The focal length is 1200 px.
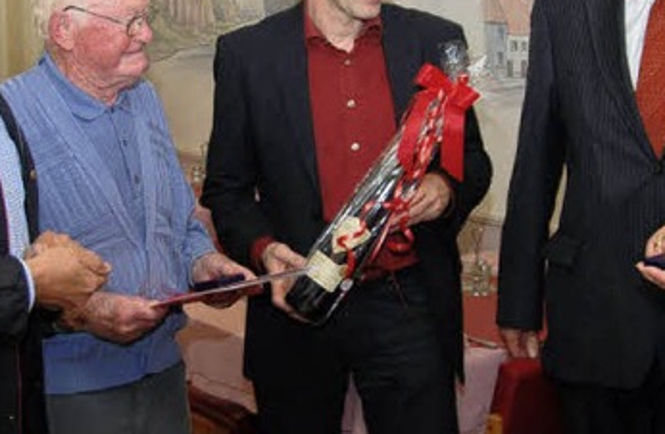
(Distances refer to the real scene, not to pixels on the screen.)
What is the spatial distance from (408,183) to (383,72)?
14.9 inches

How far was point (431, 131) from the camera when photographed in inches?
98.3

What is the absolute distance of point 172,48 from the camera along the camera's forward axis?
7.18 meters

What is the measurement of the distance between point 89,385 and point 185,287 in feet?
1.03

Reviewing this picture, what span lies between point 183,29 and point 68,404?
4891 millimetres

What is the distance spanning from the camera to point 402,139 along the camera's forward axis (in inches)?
98.3

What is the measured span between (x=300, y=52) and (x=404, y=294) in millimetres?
612

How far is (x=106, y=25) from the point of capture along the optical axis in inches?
93.7

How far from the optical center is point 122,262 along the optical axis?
2417 mm

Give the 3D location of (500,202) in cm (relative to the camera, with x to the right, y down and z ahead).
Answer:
(68, -6, 479)

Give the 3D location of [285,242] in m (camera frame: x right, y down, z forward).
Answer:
(-0.11, 0.06, 2.80)

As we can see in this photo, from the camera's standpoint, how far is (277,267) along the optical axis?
263 centimetres

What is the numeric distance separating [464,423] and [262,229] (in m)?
0.77

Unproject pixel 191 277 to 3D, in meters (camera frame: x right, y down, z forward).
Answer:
(-0.31, 0.13, 2.63)

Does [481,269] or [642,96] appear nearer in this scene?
[642,96]

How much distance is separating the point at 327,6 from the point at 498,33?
2107 mm

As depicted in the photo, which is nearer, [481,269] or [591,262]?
[591,262]

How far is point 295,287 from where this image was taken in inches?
99.7

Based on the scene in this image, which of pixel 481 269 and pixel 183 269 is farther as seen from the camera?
pixel 481 269

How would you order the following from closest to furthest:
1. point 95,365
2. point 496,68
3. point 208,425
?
point 95,365 → point 208,425 → point 496,68

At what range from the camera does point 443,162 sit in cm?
258

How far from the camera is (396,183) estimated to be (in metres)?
2.50

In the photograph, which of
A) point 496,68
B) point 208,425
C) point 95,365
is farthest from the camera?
point 496,68
